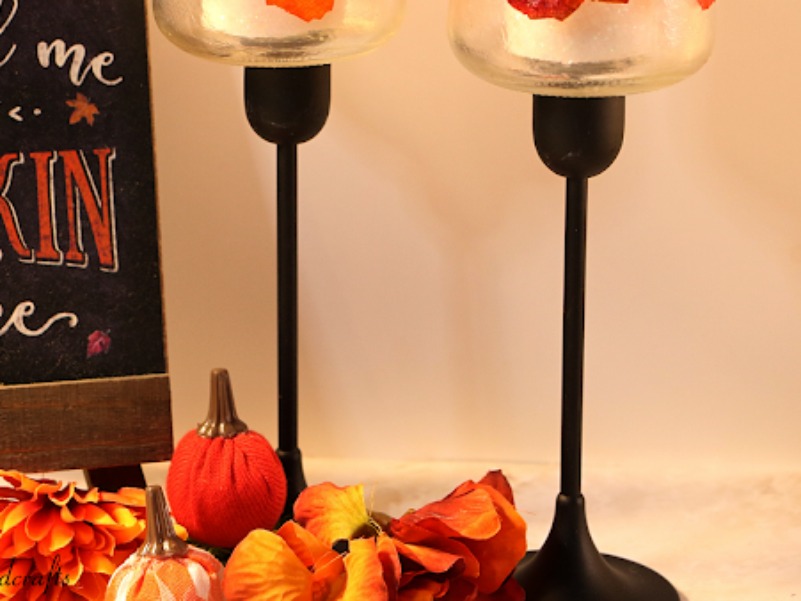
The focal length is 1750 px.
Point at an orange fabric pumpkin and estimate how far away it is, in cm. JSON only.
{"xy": [224, 475], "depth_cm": 50.4}
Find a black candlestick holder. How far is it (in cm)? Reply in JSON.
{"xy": [288, 128], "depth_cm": 51.9}
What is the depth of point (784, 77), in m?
0.571
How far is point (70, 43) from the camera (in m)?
0.522
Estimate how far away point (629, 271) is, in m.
0.590
